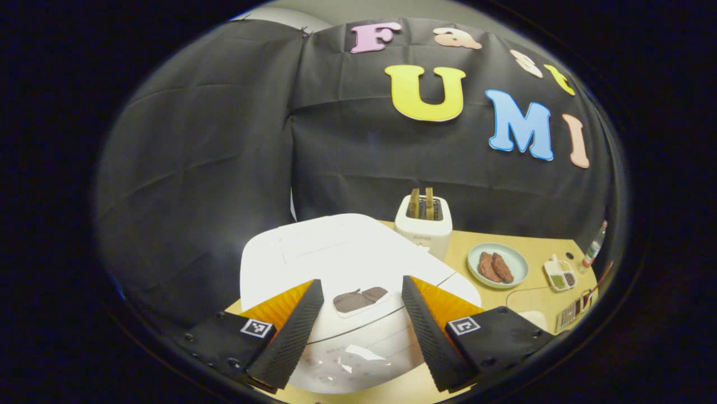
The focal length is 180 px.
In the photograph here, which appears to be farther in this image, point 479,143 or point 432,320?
point 479,143

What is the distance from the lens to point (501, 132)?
48.9cm

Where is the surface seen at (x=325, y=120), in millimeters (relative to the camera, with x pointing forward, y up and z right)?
(760, 450, -167)

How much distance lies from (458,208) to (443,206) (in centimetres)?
27.9

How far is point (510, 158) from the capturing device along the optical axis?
506mm

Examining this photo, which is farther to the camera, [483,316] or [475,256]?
[475,256]

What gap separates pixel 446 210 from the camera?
445mm

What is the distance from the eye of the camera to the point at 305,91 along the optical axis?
0.747 metres

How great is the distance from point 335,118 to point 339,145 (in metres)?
0.149

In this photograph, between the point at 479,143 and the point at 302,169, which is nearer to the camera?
the point at 479,143

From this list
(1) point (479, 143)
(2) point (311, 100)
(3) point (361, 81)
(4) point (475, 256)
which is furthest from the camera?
(2) point (311, 100)

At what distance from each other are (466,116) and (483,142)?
13.5 centimetres

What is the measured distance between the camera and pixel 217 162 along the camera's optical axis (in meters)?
0.552

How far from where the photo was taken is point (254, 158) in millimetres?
715

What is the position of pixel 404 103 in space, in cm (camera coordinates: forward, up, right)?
(60.0, 45.9, 17.5)

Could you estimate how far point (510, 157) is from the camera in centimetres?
50.6

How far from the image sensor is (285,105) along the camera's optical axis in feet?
2.508

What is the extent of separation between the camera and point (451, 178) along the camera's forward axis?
647 millimetres

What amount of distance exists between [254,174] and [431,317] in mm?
885

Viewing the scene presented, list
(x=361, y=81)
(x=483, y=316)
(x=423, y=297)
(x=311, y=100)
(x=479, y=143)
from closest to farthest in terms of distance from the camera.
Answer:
(x=483, y=316), (x=423, y=297), (x=479, y=143), (x=361, y=81), (x=311, y=100)

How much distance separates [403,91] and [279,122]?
63.0cm

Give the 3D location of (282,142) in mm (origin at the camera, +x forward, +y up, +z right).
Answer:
(828, 369, -411)

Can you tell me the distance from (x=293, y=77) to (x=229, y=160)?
648mm
